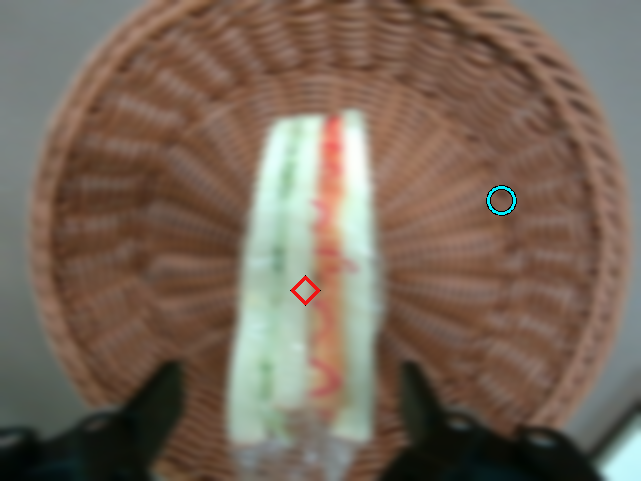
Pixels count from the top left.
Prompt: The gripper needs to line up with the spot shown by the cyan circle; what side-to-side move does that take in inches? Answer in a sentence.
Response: Compared with the fingertips, the spot shown by the cyan circle sits off to the side by 4.5 inches right.

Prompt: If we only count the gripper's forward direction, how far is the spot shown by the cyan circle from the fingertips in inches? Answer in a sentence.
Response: In the pointing direction, the distance still to close between the jaws and the spot shown by the cyan circle is 2.7 inches.

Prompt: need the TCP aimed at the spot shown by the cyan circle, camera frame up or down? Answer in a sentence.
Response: In image space, the end effector points at the spot shown by the cyan circle after moving up.

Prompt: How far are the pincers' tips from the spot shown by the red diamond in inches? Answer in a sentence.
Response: From the fingertips, the distance to the spot shown by the red diamond comes to 1.7 inches.

